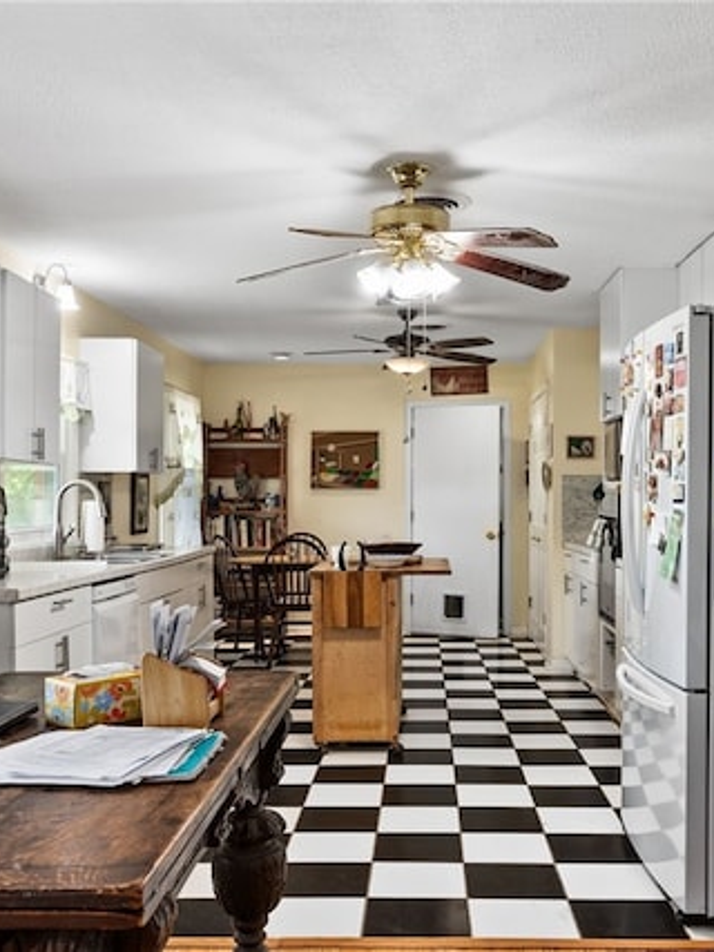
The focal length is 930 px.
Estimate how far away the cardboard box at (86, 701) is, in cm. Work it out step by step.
Edge pixels: (42, 704), (140, 694)
Physical size ≈ 17.7 cm
Apparent size = √((140 − 42)² + (704 − 694)²) = 99 px
Depth = focal length × physical size / apparent size = 930 × 17.7 / 99 = 166.3 cm
